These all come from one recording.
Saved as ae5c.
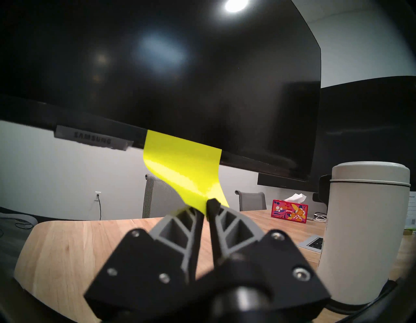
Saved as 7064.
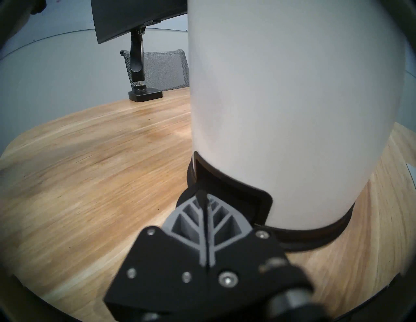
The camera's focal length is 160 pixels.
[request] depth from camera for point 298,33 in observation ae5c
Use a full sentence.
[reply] As far as I can tell, point 298,33 in observation ae5c is 0.252 meters from the camera.
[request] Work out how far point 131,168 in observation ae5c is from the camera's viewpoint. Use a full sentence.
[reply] Relative to the camera, point 131,168 in observation ae5c sits at a depth of 2.314 meters.
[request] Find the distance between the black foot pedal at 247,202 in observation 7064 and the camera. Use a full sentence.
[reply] From the lens, the black foot pedal at 247,202 in observation 7064 is about 0.104 meters away.
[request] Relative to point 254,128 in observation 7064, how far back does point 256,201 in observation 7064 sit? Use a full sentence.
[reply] Along the depth axis, point 256,201 in observation 7064 lies beyond point 254,128 in observation 7064 by 0.021 meters.
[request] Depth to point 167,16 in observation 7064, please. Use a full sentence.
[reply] Along the camera's viewing axis, point 167,16 in observation 7064 is 0.343 meters out.
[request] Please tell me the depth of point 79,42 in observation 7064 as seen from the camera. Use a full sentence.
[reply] The distance between the camera and point 79,42 in observation 7064 comes out to 1.118 meters.
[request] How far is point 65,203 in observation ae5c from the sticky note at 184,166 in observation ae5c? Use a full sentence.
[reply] Going straight from point 65,203 in observation ae5c to the sticky note at 184,166 in observation ae5c covers 2.616 meters.
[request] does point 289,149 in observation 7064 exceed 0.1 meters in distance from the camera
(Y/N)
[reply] N.
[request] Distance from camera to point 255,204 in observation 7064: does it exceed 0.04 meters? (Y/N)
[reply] Y.
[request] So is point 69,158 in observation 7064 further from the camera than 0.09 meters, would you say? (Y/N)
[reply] Y.
